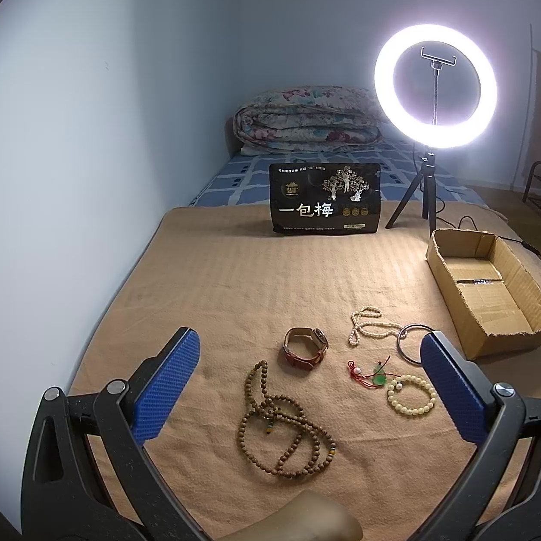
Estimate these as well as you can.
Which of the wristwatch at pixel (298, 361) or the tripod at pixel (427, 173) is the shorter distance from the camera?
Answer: wristwatch
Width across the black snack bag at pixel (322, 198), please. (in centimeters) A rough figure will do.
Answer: 15
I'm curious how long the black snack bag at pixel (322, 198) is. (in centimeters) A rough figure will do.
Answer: 23
